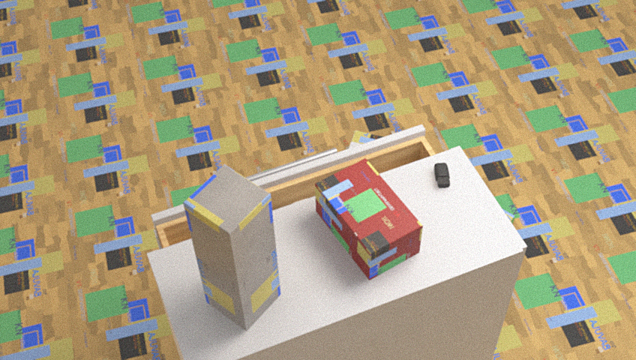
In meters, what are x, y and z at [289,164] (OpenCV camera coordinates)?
(-0.042, -0.023, 1.309)

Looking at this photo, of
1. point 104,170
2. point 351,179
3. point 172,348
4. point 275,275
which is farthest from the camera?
point 104,170

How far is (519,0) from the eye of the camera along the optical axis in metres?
2.150

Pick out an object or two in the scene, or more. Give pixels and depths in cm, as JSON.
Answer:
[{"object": "plug", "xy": [442, 175], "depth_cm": 121.5}]

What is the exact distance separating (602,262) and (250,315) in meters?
0.881

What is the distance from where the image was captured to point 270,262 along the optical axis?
1.041 m

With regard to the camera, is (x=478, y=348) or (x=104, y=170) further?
(x=104, y=170)

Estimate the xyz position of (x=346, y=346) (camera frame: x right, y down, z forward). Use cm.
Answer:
(3.7, 21.9, 115.9)

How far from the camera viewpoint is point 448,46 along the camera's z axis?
2.058 meters

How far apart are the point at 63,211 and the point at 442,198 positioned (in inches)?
35.48

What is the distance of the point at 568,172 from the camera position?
5.986 ft

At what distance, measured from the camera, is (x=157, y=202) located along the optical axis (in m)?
1.796

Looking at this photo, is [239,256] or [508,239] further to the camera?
[508,239]

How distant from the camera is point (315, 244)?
1165 millimetres

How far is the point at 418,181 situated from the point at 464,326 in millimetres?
225

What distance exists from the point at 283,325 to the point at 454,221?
10.80 inches

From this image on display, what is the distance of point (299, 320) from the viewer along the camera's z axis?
1.096 m

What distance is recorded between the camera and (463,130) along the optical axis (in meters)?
1.898
